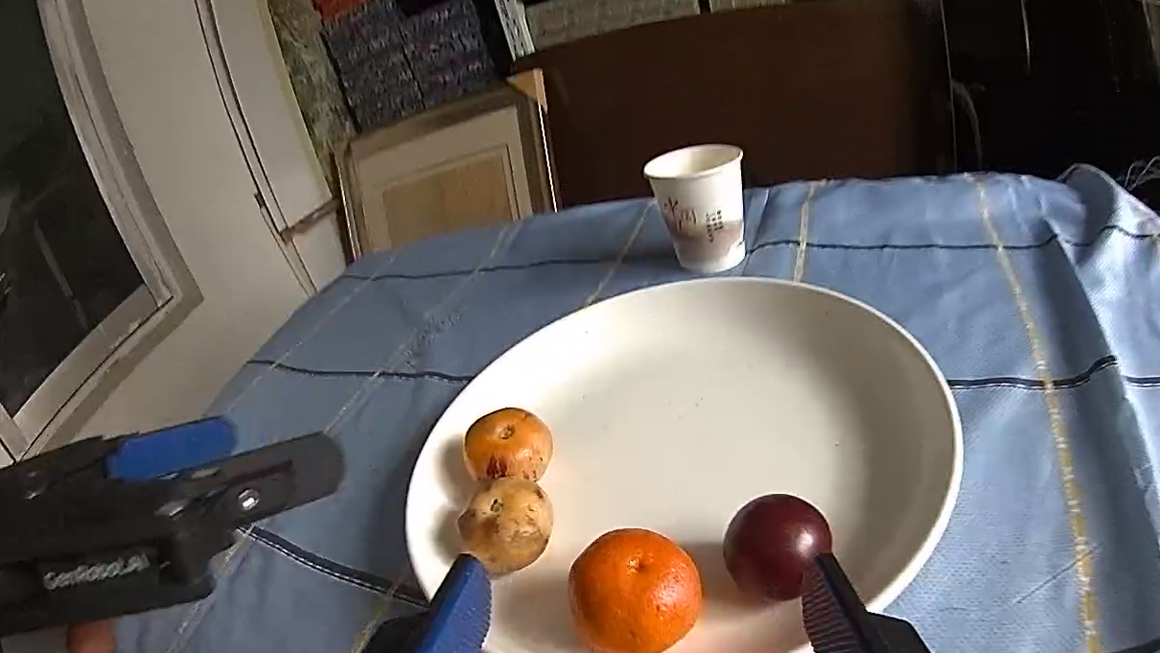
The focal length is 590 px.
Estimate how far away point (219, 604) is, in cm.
28.7
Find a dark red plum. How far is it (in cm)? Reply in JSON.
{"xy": [776, 545], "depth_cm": 20.0}
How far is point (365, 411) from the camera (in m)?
0.40
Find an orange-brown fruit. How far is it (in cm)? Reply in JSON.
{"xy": [508, 443], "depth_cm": 27.3}
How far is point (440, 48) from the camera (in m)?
1.24
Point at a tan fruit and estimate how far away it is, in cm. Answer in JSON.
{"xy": [505, 524], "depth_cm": 23.9}
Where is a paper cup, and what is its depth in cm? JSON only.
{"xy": [697, 218], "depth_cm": 40.9}
